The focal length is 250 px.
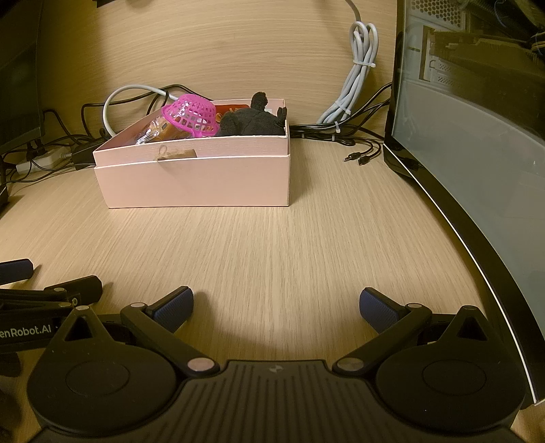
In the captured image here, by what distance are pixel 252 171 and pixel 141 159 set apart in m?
0.106

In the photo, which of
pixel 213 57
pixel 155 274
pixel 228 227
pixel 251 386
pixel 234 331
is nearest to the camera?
pixel 251 386

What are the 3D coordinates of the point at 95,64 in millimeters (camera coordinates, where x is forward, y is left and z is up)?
(310, 350, 321)

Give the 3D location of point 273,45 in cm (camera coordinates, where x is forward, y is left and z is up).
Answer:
(32.3, 0.7, 29.4)

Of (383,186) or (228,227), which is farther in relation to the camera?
(383,186)

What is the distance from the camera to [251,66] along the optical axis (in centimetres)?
34.5

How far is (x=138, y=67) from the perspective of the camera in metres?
0.330

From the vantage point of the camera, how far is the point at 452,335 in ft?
0.197

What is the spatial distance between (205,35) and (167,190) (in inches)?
11.55

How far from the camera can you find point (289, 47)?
12.76 inches

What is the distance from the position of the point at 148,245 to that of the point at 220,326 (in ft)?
0.317

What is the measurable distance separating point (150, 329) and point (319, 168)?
0.878 feet

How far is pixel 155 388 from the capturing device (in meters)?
0.044

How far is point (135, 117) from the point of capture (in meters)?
0.390

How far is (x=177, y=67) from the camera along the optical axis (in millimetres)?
339

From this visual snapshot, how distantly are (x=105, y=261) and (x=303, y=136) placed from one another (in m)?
0.336

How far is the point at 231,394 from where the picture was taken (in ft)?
0.152

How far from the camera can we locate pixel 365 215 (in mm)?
220

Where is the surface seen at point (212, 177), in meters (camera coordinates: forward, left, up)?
(0.212, 0.057, 0.047)

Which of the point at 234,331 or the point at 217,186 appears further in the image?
the point at 217,186

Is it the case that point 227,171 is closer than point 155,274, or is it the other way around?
point 155,274

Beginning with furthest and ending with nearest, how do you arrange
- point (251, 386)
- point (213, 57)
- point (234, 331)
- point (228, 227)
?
point (213, 57) > point (228, 227) > point (234, 331) > point (251, 386)

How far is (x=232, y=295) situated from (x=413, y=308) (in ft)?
0.340
